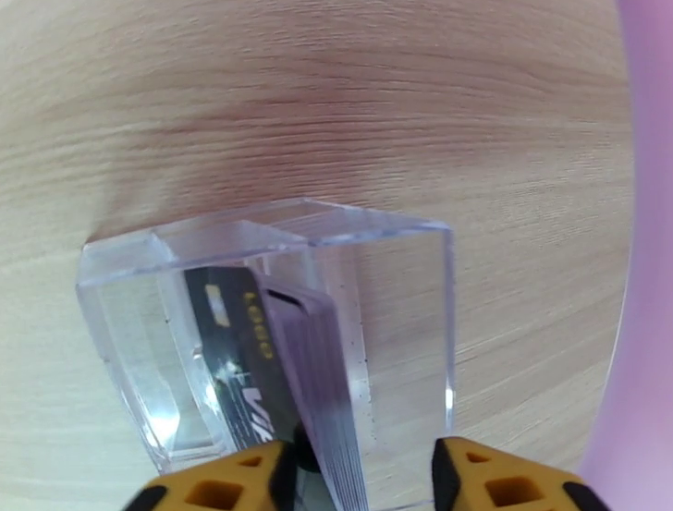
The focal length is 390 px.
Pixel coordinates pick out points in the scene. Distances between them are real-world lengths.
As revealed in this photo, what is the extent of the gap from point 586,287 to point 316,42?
0.197 metres

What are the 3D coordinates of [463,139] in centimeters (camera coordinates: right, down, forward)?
(5.3, -4.9, 15.4)

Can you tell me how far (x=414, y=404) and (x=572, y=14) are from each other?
0.230 meters

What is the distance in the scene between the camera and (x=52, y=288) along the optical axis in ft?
0.411

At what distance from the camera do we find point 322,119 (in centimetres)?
13.9

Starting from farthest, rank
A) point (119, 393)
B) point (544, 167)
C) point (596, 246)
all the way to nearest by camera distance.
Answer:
point (596, 246), point (544, 167), point (119, 393)

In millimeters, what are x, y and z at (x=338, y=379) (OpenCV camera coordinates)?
(0, 30, 92)

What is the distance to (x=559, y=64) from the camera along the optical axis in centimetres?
15.7

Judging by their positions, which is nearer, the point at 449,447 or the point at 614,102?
the point at 449,447

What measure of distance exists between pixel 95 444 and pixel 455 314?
19.0 cm

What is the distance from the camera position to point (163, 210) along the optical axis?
0.432 ft

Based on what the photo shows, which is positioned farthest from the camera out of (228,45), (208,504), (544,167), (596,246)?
(596,246)

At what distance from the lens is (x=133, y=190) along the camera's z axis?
0.416ft

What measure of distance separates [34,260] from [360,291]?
0.460 feet

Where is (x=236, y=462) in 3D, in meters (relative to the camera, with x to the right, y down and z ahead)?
(-0.023, 0.045, 0.075)

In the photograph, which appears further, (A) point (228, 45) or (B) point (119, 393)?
(B) point (119, 393)

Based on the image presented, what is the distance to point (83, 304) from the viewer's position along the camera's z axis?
0.428 ft

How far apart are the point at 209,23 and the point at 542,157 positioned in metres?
0.160

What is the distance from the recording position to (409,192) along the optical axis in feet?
0.506

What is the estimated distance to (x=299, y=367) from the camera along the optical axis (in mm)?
87

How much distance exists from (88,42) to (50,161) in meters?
0.048

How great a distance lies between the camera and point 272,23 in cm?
12.4
